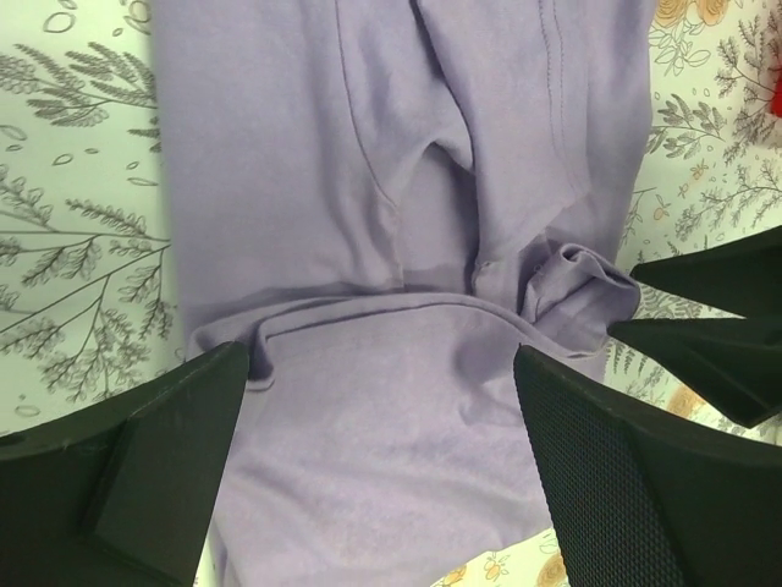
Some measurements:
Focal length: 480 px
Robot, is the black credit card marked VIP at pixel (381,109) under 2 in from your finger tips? not in view
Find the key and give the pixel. not in view
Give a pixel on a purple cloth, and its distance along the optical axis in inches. (367,184), 7 in
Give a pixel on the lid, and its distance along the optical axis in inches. not found
